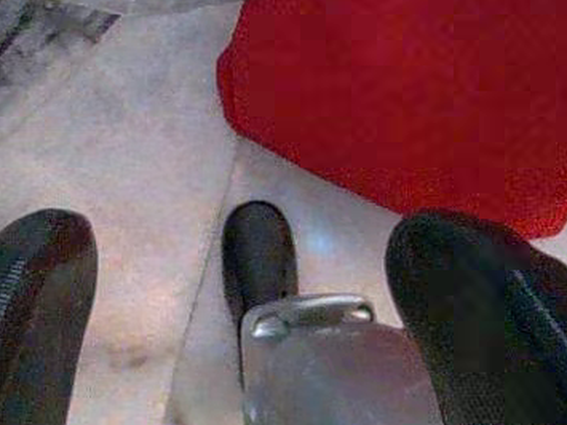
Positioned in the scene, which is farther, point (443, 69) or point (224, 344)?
point (224, 344)

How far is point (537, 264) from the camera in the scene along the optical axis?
0.263 feet

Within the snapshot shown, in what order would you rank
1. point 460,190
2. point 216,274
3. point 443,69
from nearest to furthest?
point 443,69
point 460,190
point 216,274

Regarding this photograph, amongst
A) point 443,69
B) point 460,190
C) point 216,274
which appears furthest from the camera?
point 216,274

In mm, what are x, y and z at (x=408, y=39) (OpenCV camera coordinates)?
(80, -113, 429)

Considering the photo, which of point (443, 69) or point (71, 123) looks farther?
point (71, 123)

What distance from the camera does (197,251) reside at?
63.3 cm

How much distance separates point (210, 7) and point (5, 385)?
609 millimetres

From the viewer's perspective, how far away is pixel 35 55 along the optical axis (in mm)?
612

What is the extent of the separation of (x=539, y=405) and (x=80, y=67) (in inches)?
24.20

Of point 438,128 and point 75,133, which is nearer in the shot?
point 438,128

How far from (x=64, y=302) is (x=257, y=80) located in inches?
18.20

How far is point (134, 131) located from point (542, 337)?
587mm

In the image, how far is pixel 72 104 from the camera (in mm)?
617

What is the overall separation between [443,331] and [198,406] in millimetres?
581

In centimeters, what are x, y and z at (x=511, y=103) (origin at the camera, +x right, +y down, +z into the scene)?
(15.3, -7.4, 45.4)

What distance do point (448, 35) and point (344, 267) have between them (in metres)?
0.285

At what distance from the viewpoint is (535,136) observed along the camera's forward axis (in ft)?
1.566

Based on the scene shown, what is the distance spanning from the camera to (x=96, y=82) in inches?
24.35

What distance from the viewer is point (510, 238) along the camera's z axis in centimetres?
8.7

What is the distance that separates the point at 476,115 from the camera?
47.1 cm

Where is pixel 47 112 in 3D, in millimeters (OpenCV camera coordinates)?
(-236, -100, 615)

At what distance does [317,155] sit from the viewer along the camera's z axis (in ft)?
1.904
